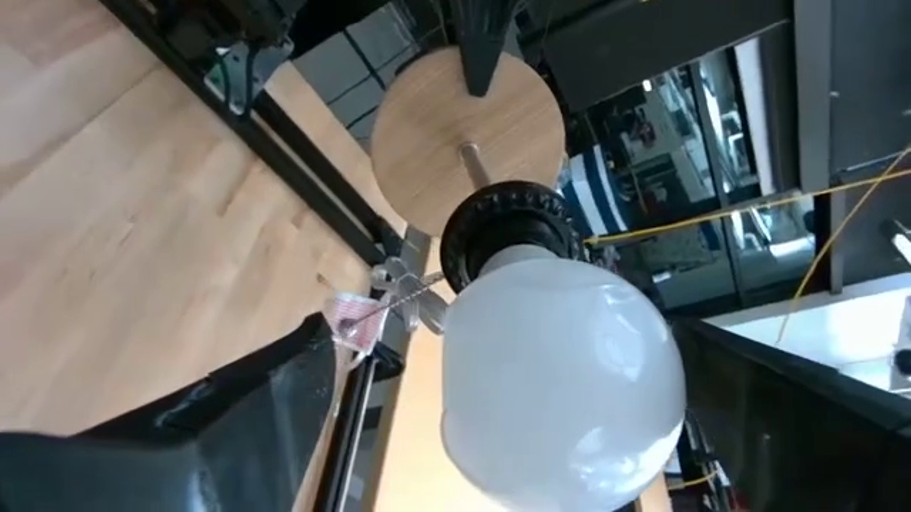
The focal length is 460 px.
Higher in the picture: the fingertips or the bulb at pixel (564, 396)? the fingertips
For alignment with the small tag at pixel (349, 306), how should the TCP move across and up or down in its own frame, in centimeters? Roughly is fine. 9 centimeters to the left, 9 centimeters down
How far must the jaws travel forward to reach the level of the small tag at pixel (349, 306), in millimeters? 195 millimeters
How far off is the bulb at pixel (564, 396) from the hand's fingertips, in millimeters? 18 millimeters
